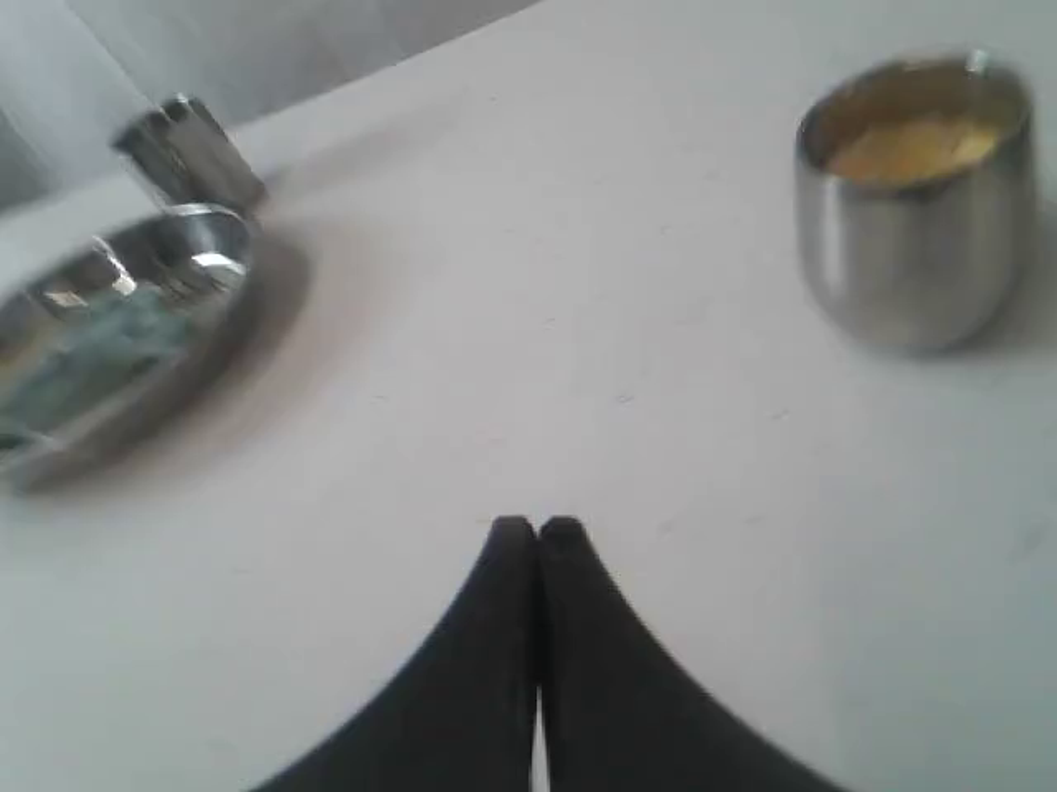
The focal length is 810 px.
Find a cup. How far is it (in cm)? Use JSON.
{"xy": [914, 215], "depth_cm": 24.1}
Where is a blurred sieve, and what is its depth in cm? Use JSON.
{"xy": [118, 329], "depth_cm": 48.5}
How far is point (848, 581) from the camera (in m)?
0.249
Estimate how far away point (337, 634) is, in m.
0.309
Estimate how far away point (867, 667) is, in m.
0.230
